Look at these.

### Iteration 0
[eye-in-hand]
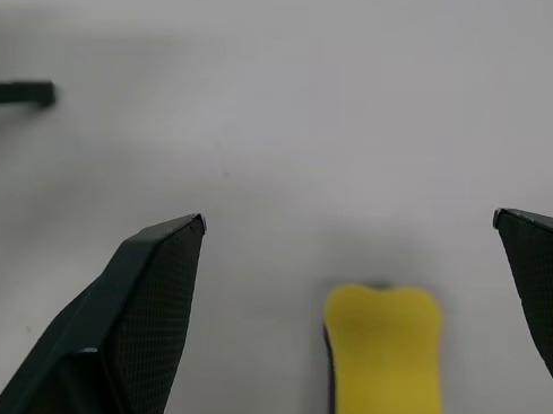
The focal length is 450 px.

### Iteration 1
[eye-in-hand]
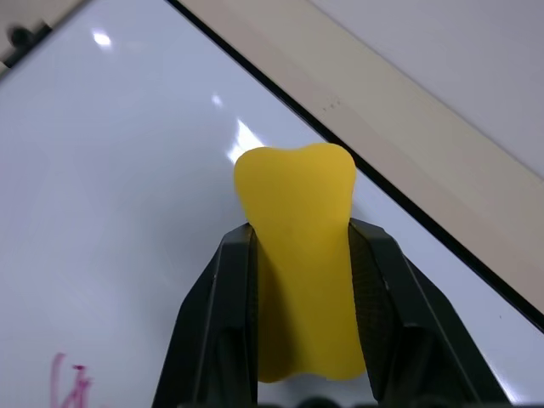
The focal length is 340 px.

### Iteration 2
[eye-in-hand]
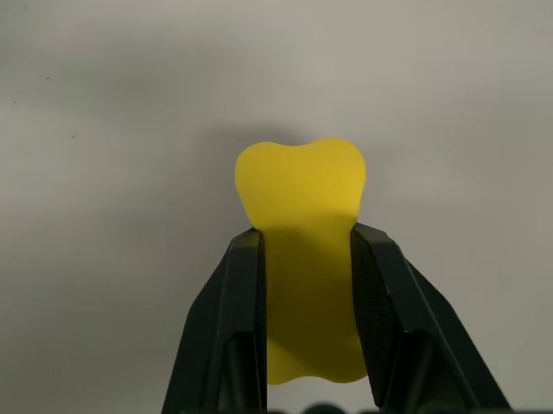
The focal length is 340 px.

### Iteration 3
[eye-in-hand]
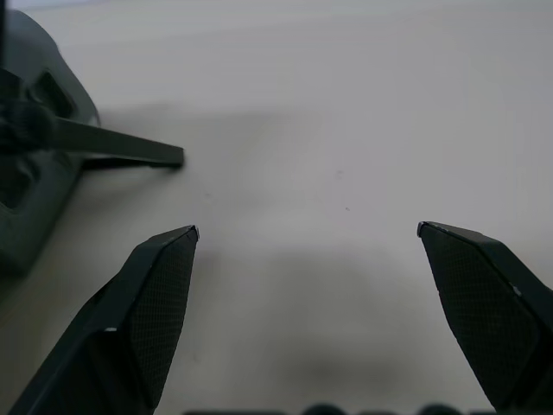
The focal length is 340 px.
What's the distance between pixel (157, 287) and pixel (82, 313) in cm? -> 1.4 cm
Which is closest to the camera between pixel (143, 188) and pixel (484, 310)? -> Pixel (484, 310)
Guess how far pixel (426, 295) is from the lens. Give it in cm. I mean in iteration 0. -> 14.5 cm
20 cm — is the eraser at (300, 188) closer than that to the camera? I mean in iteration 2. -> Yes
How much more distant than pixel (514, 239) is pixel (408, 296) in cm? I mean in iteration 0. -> 5.3 cm
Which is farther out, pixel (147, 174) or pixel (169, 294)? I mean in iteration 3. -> Pixel (147, 174)
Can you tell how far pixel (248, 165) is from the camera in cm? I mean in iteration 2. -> 9.3 cm
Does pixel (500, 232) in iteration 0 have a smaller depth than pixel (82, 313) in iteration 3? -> No
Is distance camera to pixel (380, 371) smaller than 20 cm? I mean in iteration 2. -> Yes
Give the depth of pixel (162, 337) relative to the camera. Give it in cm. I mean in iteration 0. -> 7.7 cm
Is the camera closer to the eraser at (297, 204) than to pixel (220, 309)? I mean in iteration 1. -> No
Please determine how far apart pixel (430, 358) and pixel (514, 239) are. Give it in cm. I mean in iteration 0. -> 6.2 cm
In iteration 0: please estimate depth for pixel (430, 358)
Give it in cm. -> 14.0 cm
